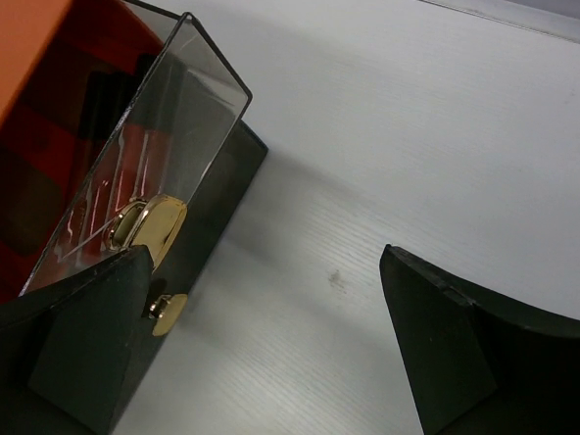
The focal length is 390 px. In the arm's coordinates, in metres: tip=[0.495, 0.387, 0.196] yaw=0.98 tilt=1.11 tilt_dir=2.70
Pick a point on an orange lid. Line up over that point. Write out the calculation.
Orange lid: at (10, 8)
Spot straight below the gripper: (333, 273)
Gap right in the picture ≈ -0.095 m
Gap up in the picture ≈ 0.101 m
Picture right, in the arm's axes = (cos(yaw), sin(yaw)) = (cos(0.98), sin(0.98)) = (0.557, 0.830)
Picture up, in the arm's axes = (-sin(yaw), cos(yaw)) = (-0.830, 0.557)
Move = gap right · picture right + gap up · picture up = -0.095 · (0.557, 0.830) + 0.101 · (-0.830, 0.557) = (-0.137, -0.023) m
New position = tip + move = (0.495, 0.387) + (-0.137, -0.023) = (0.358, 0.364) m
Distance to move = √((-0.137)² + (-0.023)²) = 0.139 m
Lined up before moving (within 0.02 m)? 0.139 ≥ 0.02, so no
